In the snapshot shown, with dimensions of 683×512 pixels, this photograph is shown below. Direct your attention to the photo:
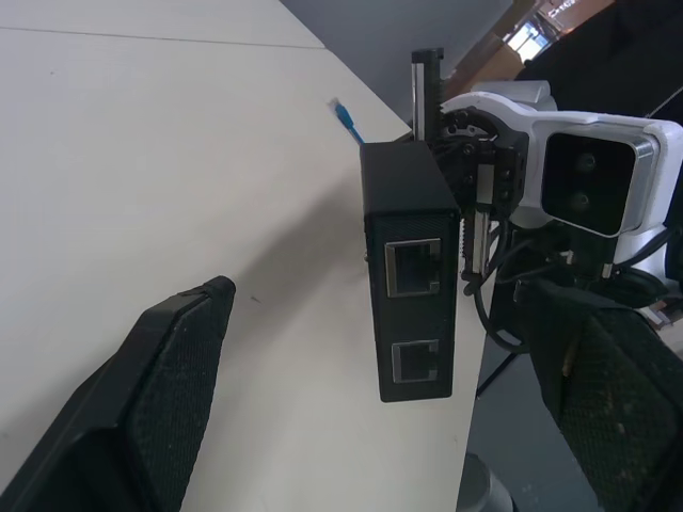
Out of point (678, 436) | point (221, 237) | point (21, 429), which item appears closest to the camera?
point (678, 436)

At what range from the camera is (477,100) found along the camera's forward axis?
20.5cm

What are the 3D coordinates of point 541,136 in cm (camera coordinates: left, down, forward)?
(-8.5, -5.2, 17.7)

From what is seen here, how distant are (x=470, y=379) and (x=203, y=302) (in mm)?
294

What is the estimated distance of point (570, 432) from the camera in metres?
0.077

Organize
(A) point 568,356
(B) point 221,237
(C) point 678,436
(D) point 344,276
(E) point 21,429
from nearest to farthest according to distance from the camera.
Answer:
(C) point 678,436 < (A) point 568,356 < (E) point 21,429 < (B) point 221,237 < (D) point 344,276

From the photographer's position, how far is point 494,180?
180 millimetres

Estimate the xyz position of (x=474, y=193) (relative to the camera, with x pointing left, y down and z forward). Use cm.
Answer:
(-5.9, -2.9, 18.8)

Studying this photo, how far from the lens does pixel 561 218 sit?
172 mm

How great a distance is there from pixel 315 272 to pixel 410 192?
0.194m

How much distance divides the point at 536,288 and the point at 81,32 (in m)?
0.335

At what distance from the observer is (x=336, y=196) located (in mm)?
373

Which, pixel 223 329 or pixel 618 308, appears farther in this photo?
pixel 223 329

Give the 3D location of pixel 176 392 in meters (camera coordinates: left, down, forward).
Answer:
(0.027, 0.022, 0.070)

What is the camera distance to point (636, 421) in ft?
0.202

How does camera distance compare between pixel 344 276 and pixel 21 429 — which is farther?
pixel 344 276

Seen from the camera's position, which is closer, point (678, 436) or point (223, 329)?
point (678, 436)

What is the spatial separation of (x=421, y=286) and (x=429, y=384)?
0.105 ft

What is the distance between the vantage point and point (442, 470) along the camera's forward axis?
0.835 ft

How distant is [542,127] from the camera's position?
176mm

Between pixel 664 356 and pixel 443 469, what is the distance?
0.740ft

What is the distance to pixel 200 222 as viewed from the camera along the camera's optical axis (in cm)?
24.9

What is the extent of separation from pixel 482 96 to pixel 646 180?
0.087 metres
